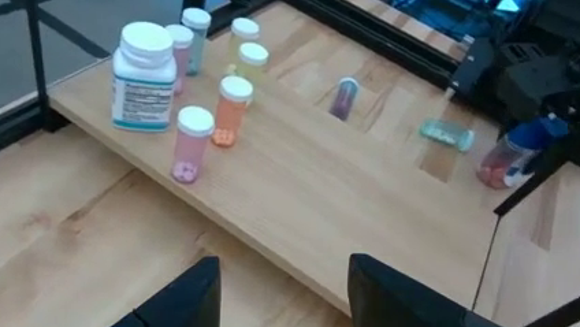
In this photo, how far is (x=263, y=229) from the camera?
34.9 cm

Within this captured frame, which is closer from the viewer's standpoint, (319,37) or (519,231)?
(519,231)

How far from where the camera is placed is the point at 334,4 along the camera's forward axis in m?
0.761

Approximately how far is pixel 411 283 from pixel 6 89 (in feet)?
5.959

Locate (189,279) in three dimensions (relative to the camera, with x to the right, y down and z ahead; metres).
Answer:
(-0.020, 0.023, 0.086)

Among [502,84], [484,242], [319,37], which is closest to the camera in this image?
[484,242]

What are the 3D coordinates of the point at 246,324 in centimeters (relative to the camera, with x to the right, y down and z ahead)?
(-3.4, 12.6, 33.5)

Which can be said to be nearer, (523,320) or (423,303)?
(423,303)

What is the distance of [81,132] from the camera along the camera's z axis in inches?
16.33

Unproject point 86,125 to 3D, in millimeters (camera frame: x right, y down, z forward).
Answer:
(-175, -33, 369)

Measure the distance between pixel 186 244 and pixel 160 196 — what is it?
0.181 ft

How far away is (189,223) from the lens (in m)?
0.383

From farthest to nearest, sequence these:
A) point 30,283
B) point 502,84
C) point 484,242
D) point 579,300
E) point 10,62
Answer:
point 10,62 > point 502,84 > point 484,242 > point 30,283 > point 579,300

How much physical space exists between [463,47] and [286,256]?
637mm

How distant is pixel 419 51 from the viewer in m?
0.737

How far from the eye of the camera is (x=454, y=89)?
2.254 ft

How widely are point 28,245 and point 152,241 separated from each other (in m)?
0.096

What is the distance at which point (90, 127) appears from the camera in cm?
36.8

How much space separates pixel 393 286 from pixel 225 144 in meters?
0.324

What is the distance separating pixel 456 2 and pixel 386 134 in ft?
8.997

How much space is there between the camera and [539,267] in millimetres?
495

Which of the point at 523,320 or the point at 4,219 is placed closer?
the point at 4,219

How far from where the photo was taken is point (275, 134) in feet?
1.425
